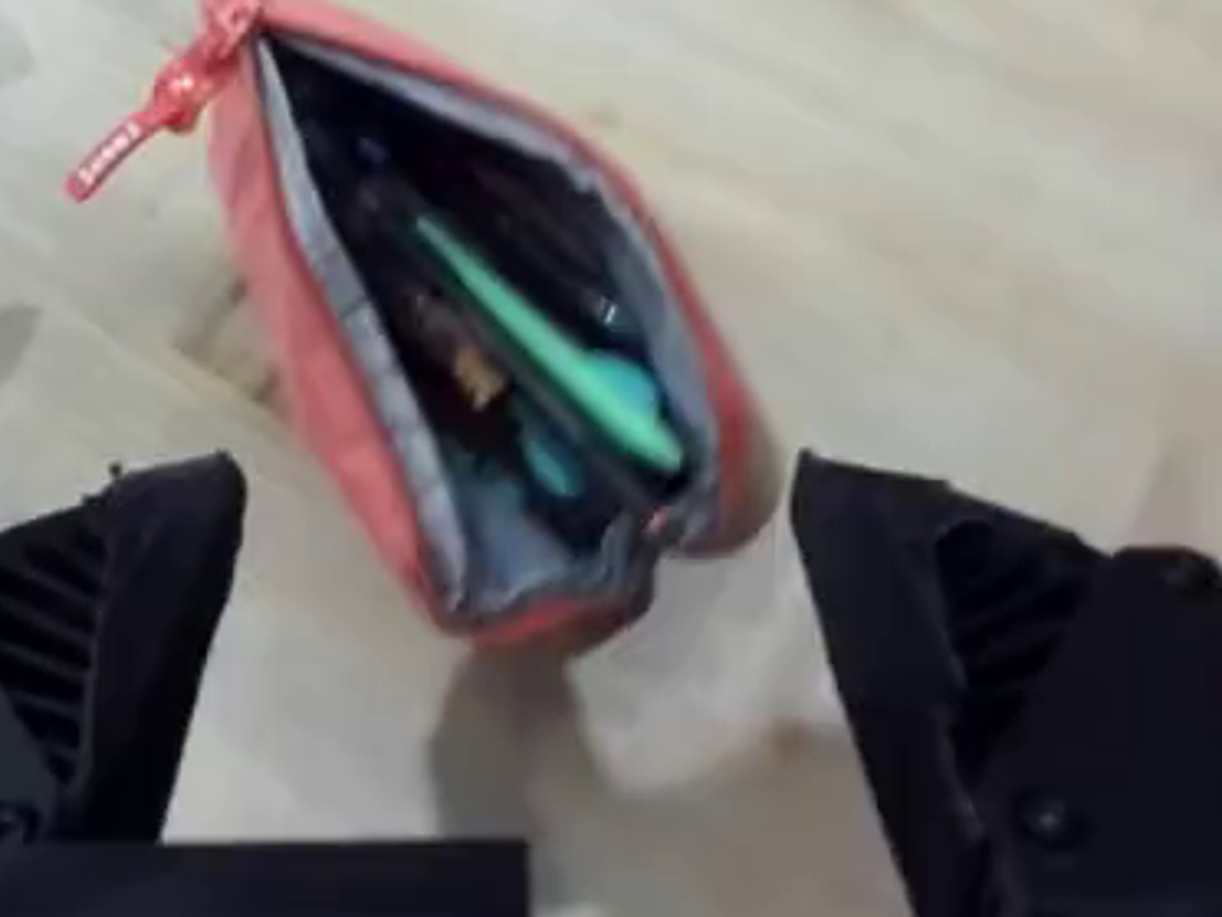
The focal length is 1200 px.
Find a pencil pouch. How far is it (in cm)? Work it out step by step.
Pixel: (468, 317)
Edge pixels: (201, 10), (661, 555)
Size in the image = √((661 − 201)² + (555 − 10)²) = 713 px
Real size ≈ 19.9 cm
Distance from the camera = focal length × real size / size in the image = 1200 × 19.9 / 713 = 33.5 cm
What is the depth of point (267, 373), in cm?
40.5
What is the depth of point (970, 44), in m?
0.388
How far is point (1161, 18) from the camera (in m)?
0.377
